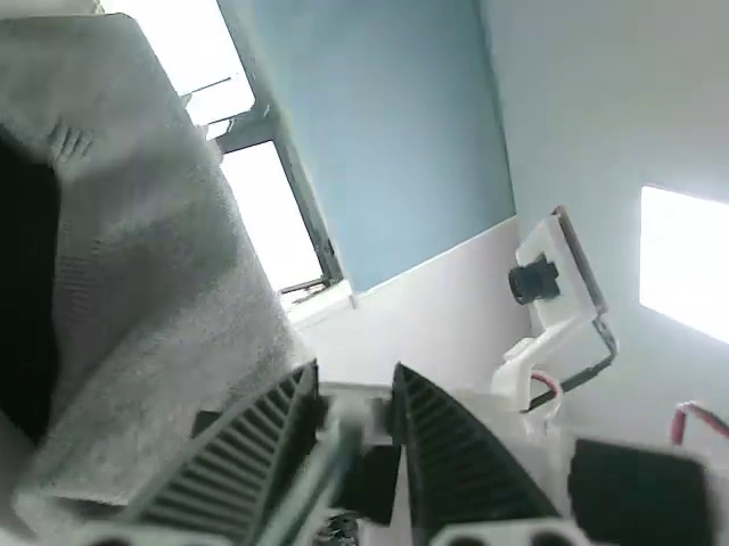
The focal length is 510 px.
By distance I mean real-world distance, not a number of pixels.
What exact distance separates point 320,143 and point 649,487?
7.517 feet

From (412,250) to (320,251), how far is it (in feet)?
1.640

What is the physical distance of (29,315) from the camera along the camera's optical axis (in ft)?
1.426

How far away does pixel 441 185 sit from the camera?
255.7 cm

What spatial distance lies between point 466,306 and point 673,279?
4.265 ft

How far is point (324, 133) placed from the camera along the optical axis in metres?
2.304

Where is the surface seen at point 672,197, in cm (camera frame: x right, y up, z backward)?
(104.0, 26.1, -174.8)

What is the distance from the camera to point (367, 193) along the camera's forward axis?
2505 millimetres

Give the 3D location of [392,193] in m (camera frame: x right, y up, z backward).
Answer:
(0.134, 0.396, -2.530)

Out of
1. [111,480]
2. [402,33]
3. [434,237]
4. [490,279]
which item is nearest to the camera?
[111,480]

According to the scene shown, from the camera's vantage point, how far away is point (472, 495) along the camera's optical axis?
86 millimetres

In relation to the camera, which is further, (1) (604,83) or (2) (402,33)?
(2) (402,33)

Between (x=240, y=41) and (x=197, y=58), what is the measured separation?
21.0 centimetres

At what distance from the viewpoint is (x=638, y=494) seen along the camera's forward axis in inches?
5.72

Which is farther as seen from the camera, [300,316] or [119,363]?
[300,316]

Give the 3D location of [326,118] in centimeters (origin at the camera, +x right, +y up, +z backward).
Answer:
(-17.2, 68.7, -227.3)

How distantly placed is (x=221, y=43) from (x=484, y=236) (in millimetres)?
1644

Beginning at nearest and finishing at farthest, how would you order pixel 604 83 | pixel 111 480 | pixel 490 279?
pixel 111 480, pixel 604 83, pixel 490 279

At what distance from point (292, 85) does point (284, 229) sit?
2.562ft

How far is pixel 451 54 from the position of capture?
2213 millimetres

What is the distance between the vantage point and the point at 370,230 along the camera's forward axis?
2617 mm

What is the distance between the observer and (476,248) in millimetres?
2922

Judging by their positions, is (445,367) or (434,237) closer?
(434,237)
